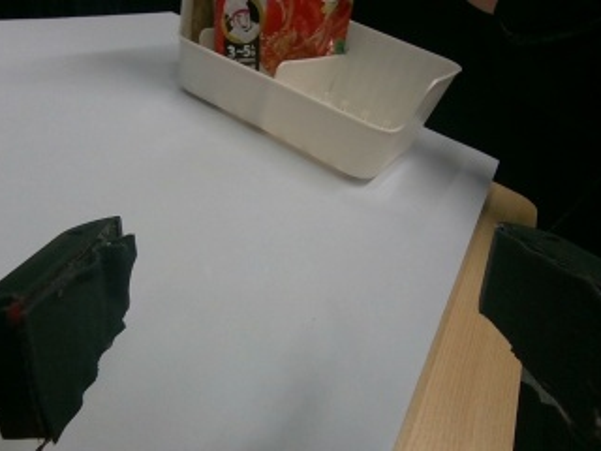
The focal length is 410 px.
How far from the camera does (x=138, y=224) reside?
0.754ft

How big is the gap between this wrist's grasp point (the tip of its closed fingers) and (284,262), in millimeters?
131

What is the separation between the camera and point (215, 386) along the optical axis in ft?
0.555

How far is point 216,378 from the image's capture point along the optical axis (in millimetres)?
172

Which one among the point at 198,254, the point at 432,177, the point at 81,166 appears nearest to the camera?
the point at 198,254

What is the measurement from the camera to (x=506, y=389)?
9.73 inches

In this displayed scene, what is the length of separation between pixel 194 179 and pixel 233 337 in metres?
0.131

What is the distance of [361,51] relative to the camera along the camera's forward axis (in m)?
0.417

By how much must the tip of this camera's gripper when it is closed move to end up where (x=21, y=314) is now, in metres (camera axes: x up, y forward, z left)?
(-0.006, -0.057, 0.041)

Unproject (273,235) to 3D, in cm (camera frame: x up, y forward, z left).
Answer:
(-0.7, 26.0, 1.8)

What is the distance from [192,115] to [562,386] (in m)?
0.340

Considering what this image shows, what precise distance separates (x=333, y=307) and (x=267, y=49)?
24.7 centimetres

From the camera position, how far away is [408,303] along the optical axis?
250 mm

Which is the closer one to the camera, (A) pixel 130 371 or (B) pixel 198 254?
(A) pixel 130 371

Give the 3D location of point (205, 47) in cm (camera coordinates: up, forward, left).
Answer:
(16.1, 36.3, 8.6)

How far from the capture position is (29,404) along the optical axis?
60 mm

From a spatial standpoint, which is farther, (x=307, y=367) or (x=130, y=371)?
(x=307, y=367)

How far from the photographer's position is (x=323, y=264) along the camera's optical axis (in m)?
0.254

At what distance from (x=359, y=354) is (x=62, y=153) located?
8.88 inches

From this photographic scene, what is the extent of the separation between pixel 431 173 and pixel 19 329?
39.4 centimetres

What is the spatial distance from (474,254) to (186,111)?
0.275 meters

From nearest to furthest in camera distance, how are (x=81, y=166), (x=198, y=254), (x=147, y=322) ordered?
1. (x=147, y=322)
2. (x=198, y=254)
3. (x=81, y=166)

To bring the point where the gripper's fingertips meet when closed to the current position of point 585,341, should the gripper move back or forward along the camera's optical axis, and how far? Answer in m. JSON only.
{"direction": "back", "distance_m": 0.044}

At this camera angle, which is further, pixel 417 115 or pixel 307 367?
pixel 417 115

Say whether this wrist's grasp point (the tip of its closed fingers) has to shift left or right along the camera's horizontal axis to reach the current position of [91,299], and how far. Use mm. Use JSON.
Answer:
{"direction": "left", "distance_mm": 40}

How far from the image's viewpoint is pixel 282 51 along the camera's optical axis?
0.369m

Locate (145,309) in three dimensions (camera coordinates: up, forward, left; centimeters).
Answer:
(-4.0, 18.7, 7.3)
